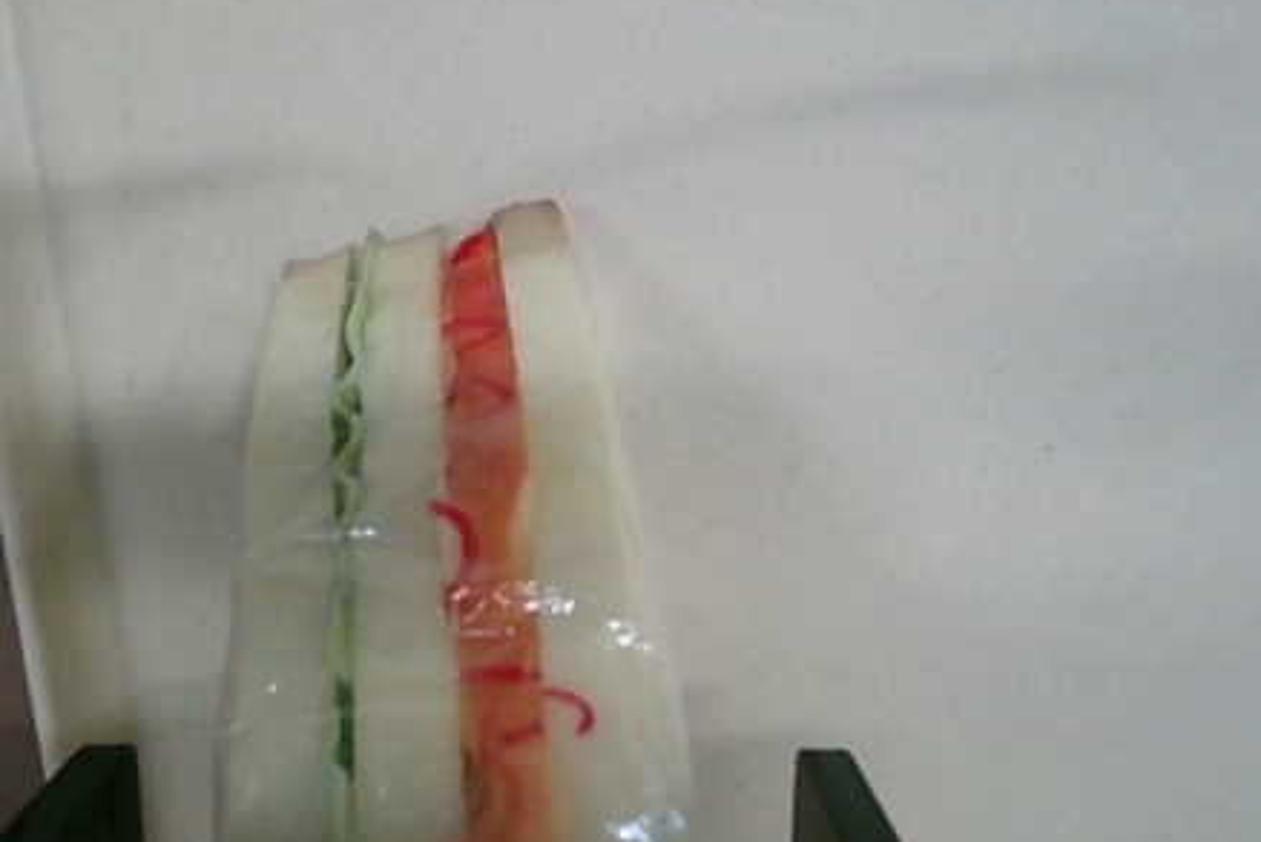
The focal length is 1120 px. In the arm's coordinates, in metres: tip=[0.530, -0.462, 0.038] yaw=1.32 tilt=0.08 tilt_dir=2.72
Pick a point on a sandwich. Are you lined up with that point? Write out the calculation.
Sandwich: at (452, 688)
Going straight down, the gripper lands at: (476, 768)
Gap right in the picture: about -0.001 m
Gap up in the picture: about 0.023 m
Picture right, in the arm's axes = (cos(yaw), sin(yaw)) = (cos(1.32), sin(1.32)) = (0.248, 0.969)
Picture up, in the arm's axes = (-sin(yaw), cos(yaw)) = (-0.969, 0.248)
Move = gap right * picture right + gap up * picture up = -0.001 * (0.248, 0.969) + 0.023 * (-0.969, 0.248) = (-0.023, 0.005) m
Goal = tip + move = (0.530, -0.462) + (-0.023, 0.005) = (0.507, -0.457) m
Distance to move = sqrt((-0.023)^2 + 0.005^2) = 0.024 m
Lined up (within 0.02 m)? 0.024 >= 0.02, so no
